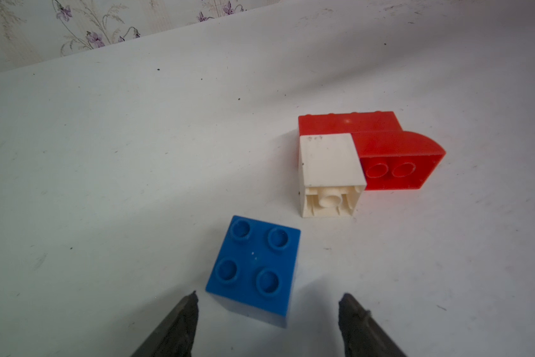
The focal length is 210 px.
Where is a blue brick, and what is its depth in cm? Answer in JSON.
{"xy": [251, 276], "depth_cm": 8.9}
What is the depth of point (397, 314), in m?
0.104
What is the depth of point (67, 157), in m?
0.192
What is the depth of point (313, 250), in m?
0.126
